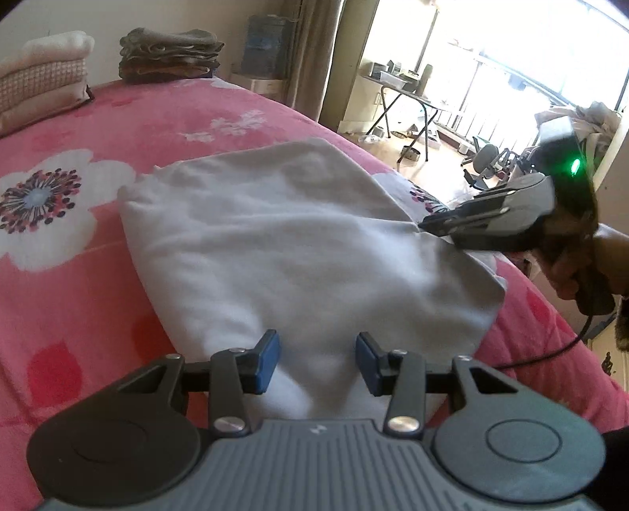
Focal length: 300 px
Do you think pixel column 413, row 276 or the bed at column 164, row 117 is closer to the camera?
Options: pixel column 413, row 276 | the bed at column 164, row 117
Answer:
pixel column 413, row 276
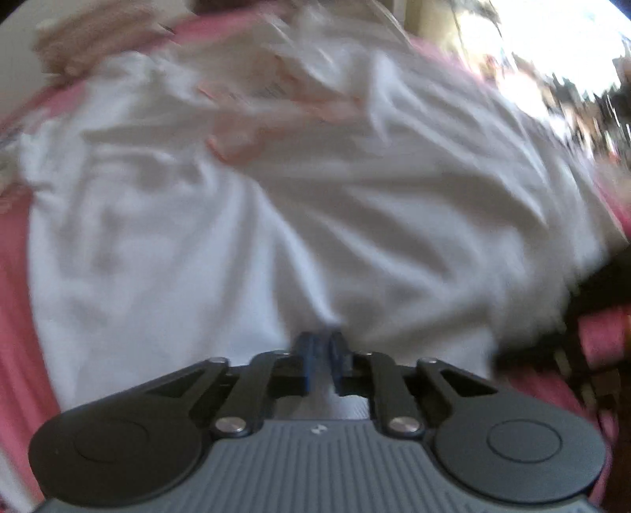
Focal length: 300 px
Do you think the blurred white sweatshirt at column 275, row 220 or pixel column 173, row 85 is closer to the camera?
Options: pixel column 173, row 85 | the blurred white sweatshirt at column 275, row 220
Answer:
the blurred white sweatshirt at column 275, row 220
